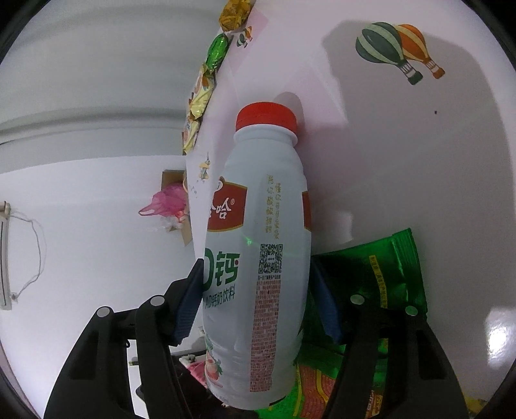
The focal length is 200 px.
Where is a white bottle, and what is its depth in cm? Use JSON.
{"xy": [255, 258], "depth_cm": 9.0}
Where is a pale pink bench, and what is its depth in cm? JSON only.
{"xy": [403, 161], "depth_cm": 7.0}
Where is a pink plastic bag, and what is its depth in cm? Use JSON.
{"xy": [164, 203], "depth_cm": 124.3}
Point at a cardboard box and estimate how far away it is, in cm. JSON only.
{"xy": [171, 180], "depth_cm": 127.1}
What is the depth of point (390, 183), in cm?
7.8
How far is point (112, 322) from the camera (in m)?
0.058
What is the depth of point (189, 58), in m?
0.699
